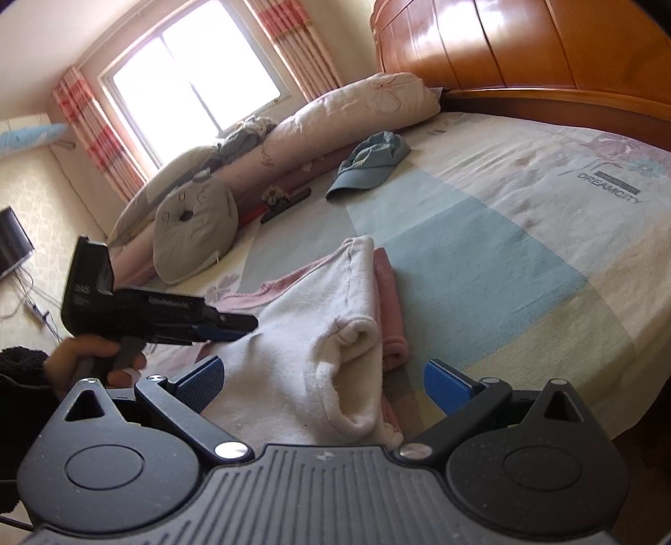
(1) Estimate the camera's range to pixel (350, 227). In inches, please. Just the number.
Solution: 20.4
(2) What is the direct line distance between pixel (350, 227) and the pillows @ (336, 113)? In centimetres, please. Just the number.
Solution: 56.3
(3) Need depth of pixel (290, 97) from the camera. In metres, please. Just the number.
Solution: 2.280
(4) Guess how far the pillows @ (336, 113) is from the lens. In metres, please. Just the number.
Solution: 0.869
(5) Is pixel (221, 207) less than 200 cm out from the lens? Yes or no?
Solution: yes
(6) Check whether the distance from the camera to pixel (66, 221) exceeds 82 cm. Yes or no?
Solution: yes
